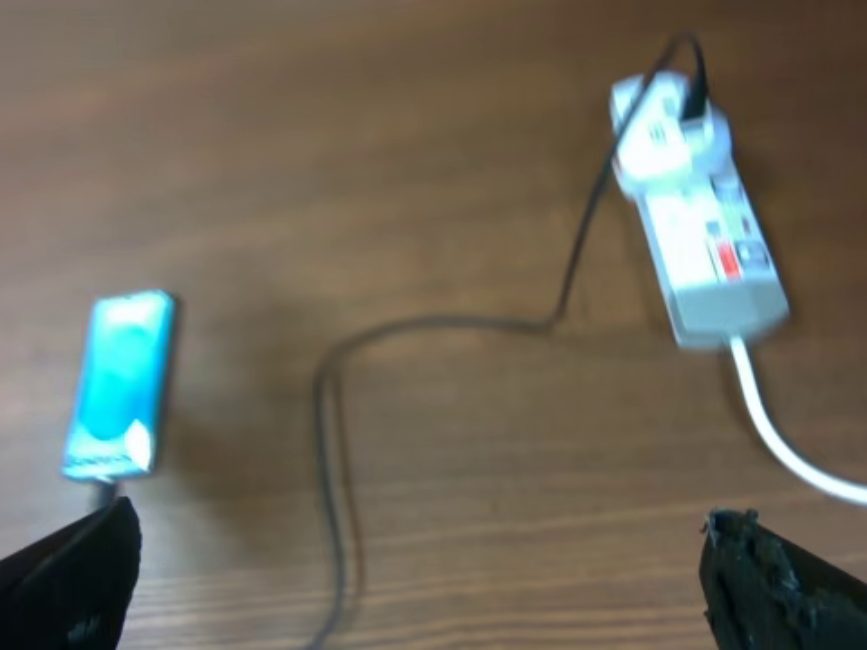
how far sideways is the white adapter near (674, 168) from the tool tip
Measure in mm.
Something like 157 millimeters right.
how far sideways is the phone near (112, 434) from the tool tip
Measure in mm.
Something like 224 millimeters left.
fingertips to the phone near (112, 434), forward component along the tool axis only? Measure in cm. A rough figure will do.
27 centimeters more.
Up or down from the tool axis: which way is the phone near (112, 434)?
It's down.
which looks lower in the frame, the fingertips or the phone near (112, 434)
The fingertips are lower in the frame.
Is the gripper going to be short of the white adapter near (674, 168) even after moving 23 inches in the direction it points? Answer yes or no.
No
